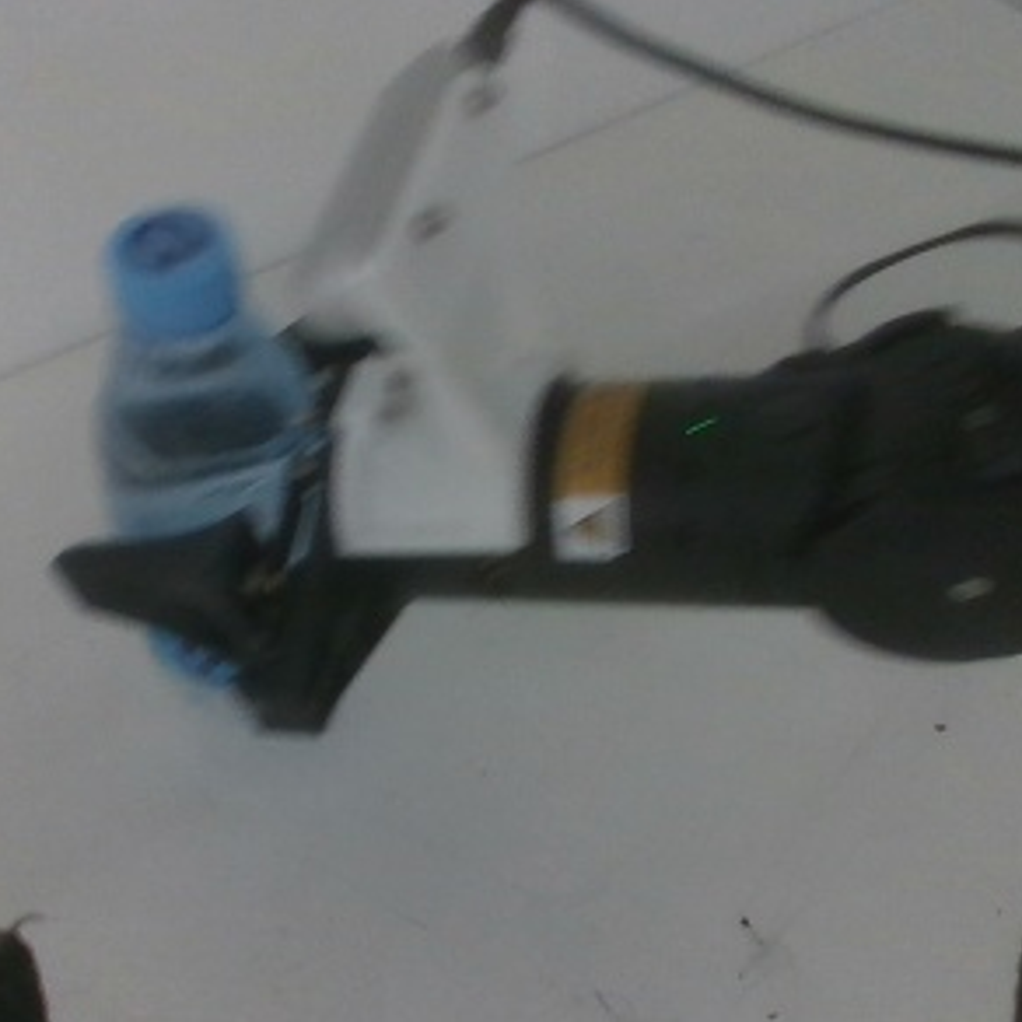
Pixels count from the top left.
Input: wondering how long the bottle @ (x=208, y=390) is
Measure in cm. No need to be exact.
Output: Approx. 8 cm.
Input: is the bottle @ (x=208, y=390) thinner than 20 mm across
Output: No.
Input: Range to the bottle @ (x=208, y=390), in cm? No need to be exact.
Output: Approx. 39 cm.
